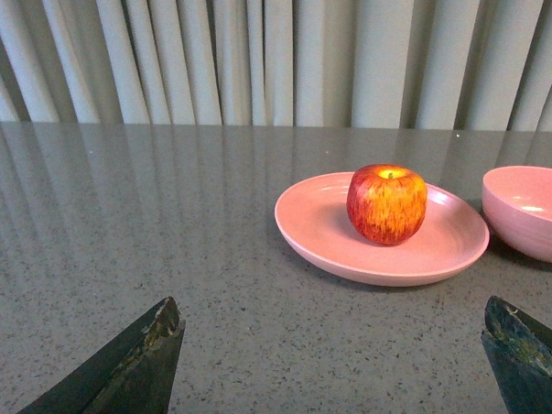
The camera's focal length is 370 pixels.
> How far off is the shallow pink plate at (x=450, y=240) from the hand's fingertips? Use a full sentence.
The shallow pink plate at (x=450, y=240) is located 27.3 centimeters from the end effector's fingertips.
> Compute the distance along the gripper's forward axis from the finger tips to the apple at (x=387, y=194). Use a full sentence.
Looking down the gripper's axis, the fingertips are behind the apple at (x=387, y=194) by 19.7 centimeters.
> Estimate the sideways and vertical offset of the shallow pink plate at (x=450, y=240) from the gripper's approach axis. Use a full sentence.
The alignment correction needed for the shallow pink plate at (x=450, y=240) in the gripper frame is 13.8 centimeters right and 11.2 centimeters down.
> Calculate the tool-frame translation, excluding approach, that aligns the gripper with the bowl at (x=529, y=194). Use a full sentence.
In the gripper frame, pointing the fingers straight at the bowl at (x=529, y=194) calls for a shift of 24.1 centimeters right and 9.4 centimeters down.
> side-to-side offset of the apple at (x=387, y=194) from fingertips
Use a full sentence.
The side offset from the fingertips to the apple at (x=387, y=194) works out to 7.0 centimeters right.
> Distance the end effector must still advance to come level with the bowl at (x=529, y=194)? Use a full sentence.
The approach depth from the fingertips to the bowl at (x=529, y=194) is about 26.9 centimeters.
